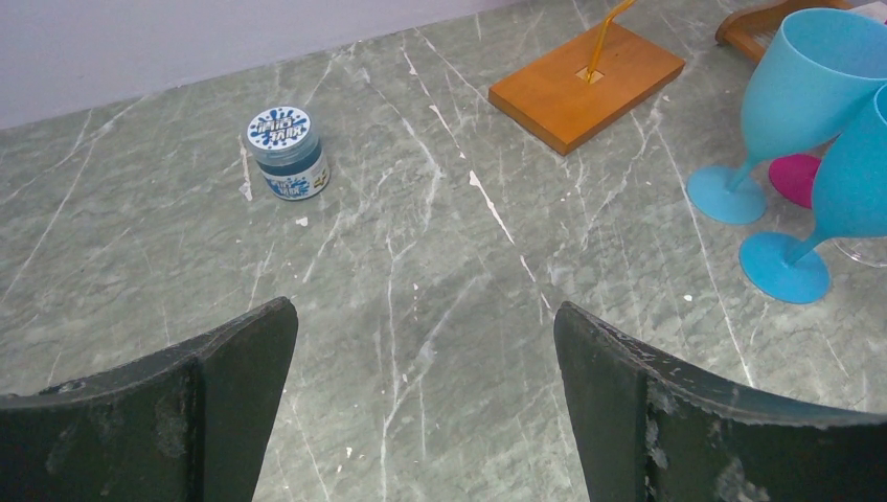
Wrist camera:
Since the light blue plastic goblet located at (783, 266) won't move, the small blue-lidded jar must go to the right in the image to meet it.
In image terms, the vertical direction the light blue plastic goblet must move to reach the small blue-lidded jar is up.
